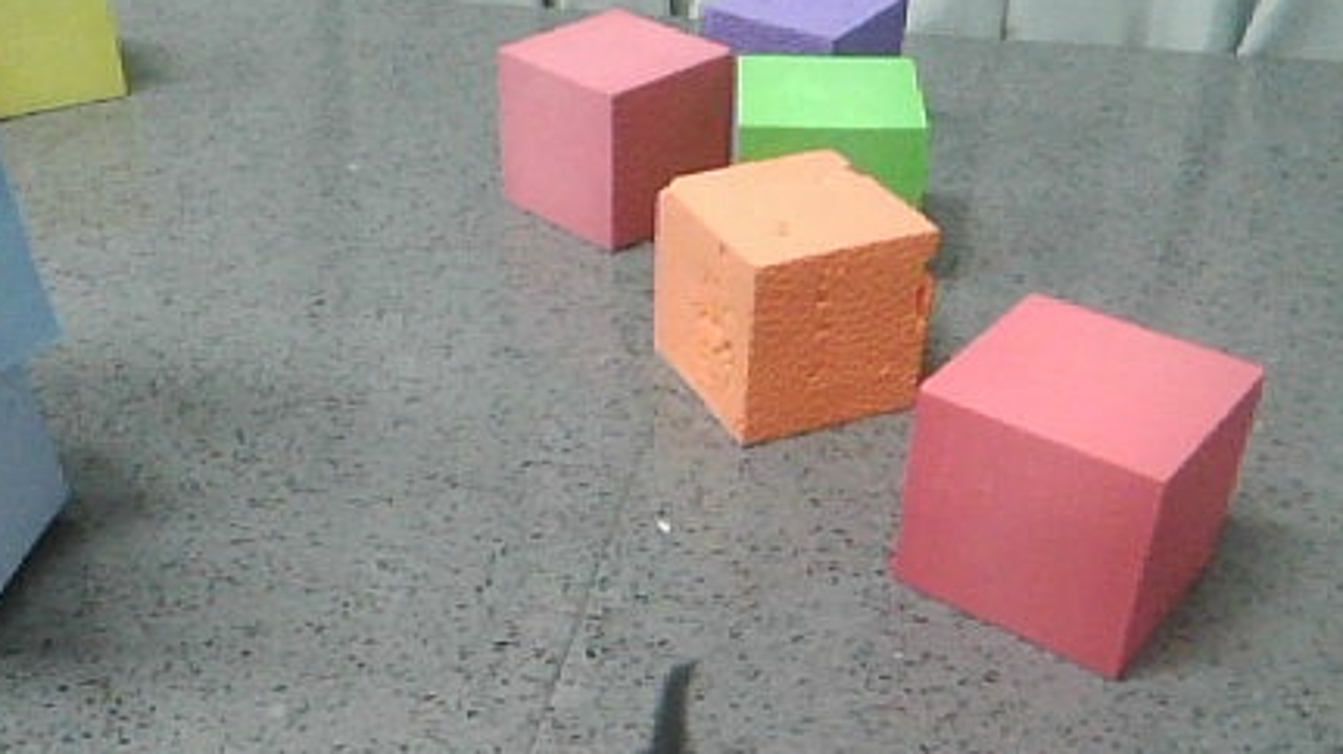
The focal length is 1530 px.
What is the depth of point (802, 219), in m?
0.439
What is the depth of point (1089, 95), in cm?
67.1
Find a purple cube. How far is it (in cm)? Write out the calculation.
Pixel: (824, 14)
Endpoints: (706, 5), (905, 13)
Size in pixels = √((905 − 706)² + (13 − 5)²) = 199 px
True size ≈ 7.7 cm
Depth = focal length × true size / size in pixels = 1530 × 7.7 / 199 = 59.2 cm
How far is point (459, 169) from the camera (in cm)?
61.1
